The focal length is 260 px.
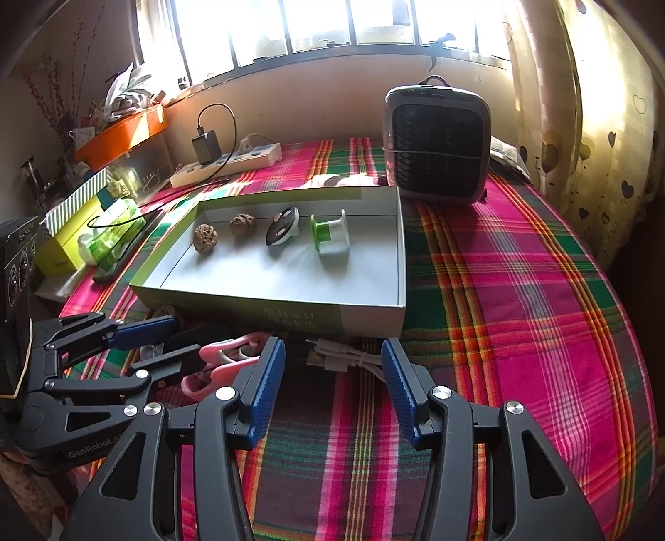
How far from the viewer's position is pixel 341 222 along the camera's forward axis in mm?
214

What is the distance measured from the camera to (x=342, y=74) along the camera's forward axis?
416mm

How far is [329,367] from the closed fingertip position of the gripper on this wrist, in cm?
2.8

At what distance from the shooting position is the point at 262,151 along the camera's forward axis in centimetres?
43.1

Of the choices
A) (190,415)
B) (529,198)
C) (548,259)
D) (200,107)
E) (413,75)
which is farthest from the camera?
(200,107)

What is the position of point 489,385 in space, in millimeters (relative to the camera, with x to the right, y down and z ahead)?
(99, 66, 128)

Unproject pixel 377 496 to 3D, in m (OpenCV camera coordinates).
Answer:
(0.025, 0.114, 0.096)

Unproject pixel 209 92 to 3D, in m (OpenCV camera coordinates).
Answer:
(-0.298, -0.458, 0.453)

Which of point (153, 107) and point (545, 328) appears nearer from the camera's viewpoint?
point (545, 328)

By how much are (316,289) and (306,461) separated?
0.417 ft

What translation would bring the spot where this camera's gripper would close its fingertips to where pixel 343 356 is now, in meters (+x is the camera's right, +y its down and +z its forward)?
(0.007, 0.010, 0.020)

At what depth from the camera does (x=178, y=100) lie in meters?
0.465

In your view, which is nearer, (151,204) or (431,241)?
(431,241)

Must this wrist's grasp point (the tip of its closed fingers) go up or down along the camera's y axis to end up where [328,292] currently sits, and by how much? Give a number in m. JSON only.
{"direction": "up", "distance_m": 0.026}

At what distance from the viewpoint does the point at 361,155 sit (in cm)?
40.7

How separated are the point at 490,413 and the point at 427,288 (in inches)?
5.07

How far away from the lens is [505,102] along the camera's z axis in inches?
14.68

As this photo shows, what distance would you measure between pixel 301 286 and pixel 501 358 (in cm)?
16.1

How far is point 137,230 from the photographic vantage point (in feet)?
1.178

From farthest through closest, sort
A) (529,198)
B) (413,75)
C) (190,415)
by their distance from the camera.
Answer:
1. (413,75)
2. (529,198)
3. (190,415)

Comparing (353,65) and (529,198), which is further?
(353,65)

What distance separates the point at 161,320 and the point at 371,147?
440 millimetres

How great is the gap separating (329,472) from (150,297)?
0.200m

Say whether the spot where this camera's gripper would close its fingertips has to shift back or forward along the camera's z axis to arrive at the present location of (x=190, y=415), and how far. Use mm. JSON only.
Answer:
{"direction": "back", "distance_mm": 61}

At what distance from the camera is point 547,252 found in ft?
0.636

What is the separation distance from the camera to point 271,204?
27.1 cm

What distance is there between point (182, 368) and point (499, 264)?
258mm
